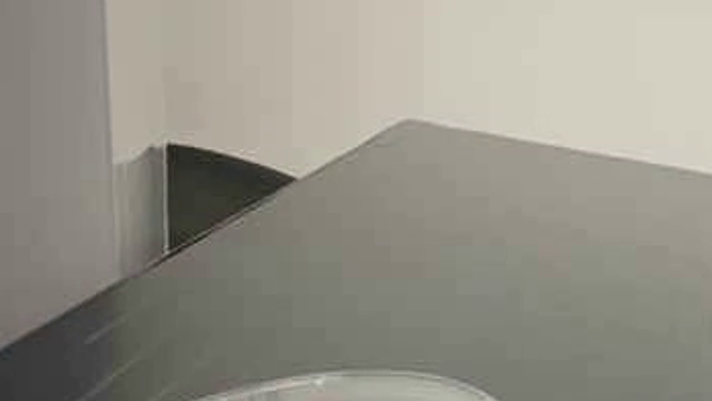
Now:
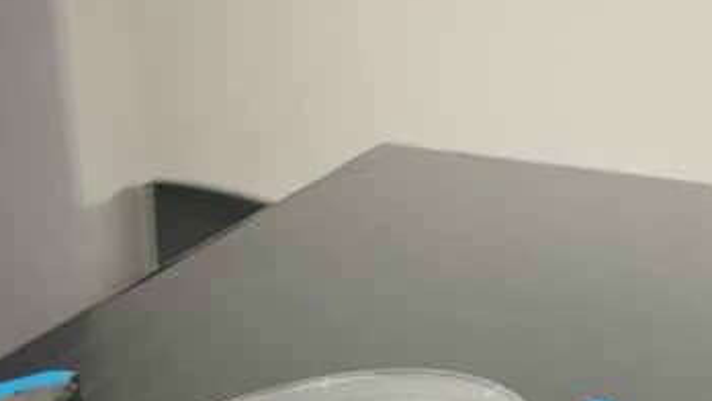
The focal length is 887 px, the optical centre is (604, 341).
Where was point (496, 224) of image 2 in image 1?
[523, 209]
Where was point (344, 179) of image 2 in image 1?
[370, 155]
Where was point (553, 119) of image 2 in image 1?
[573, 104]
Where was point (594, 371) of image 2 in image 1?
[628, 366]
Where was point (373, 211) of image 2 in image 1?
[400, 191]
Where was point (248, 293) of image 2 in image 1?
[280, 269]
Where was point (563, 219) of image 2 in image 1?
[590, 208]
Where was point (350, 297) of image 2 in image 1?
[382, 278]
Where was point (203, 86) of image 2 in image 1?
[222, 53]
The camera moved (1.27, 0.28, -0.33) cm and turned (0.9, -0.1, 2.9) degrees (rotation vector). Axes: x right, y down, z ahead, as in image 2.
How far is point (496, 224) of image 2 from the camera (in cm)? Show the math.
In image 1: (523, 209)
Lens distortion: small
With the camera's turn undone = (523, 209) rotated by (-0.9, 0.1, -2.9) degrees = (519, 227)
Parallax in x = 519 − 496 = 23 px
Pixels from centre = 519 − 604 = -85 px
Depth = (focal length × move right − pixels from centre × move ahead) ÷ parallax = (887 × 1.27 − (-85) × (-0.33)) ÷ 23 = (1126.49 − 28.05) ÷ 23 = 1098.44 ÷ 23 = 47.8 cm
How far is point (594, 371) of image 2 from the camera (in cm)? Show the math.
In image 1: (628, 366)
Lens distortion: small
With the camera's turn undone = (628, 366) rotated by (-0.9, 0.1, -2.9) degrees = (631, 379)
Parallax in x = 631 − 594 = 37 px
Pixels from centre = 631 − 604 = 27 px
Depth = (focal length × move right − pixels from centre × move ahead) ÷ parallax = (887 × 1.27 − 27 × (-0.33)) ÷ 37 = (1126.49 − (-8.91)) ÷ 37 = 1135.4 ÷ 37 = 30.7 cm
